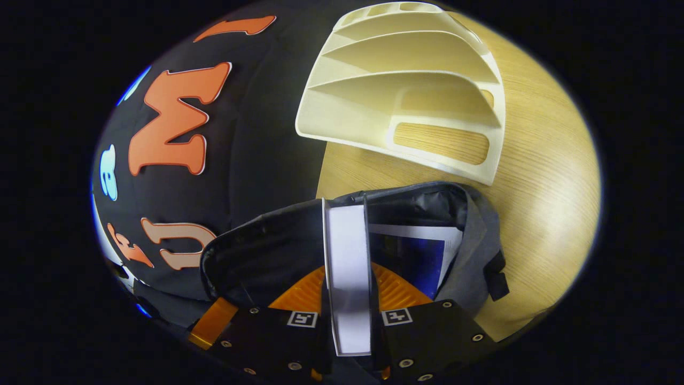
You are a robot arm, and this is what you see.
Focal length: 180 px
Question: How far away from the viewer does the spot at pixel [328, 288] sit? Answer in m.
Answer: 0.102

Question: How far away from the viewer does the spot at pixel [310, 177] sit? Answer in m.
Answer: 0.580

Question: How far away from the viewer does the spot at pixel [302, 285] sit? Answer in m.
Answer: 0.106

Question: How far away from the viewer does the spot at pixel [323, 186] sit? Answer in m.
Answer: 0.579

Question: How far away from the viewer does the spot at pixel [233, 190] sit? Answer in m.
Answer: 0.431

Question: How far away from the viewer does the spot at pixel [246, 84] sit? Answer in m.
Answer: 0.304

